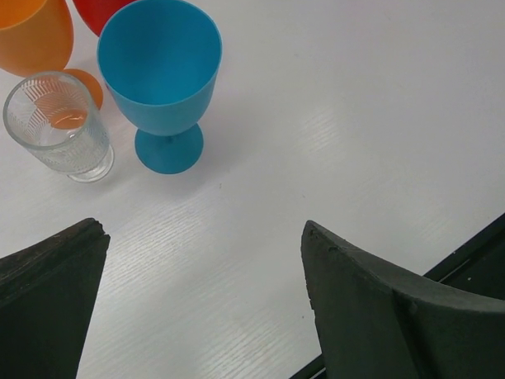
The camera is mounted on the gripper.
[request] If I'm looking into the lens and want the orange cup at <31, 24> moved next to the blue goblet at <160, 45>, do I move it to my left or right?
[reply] left
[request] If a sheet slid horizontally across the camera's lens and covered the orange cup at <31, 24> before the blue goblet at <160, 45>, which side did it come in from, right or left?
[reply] left
